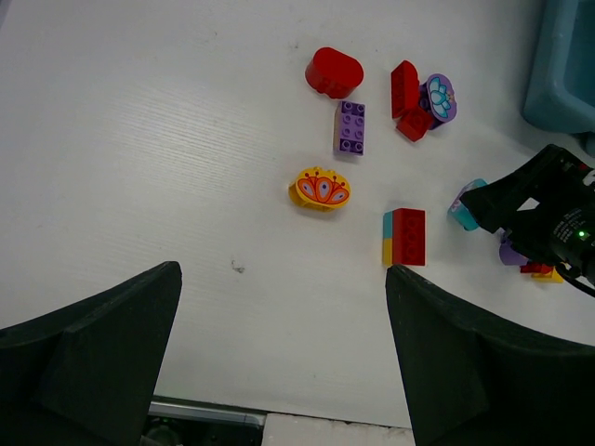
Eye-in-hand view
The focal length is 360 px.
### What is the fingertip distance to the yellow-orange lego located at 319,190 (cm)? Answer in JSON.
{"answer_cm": 24.8}

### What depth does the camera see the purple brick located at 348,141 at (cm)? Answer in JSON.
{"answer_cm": 41.4}

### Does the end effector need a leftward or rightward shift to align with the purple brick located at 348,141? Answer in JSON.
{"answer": "right"}

